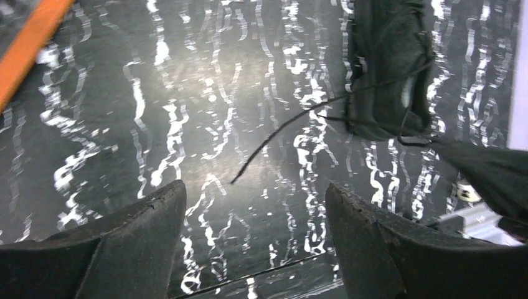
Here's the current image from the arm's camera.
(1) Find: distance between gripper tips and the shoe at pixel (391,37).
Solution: About 33.6 cm from the shoe at pixel (391,37).
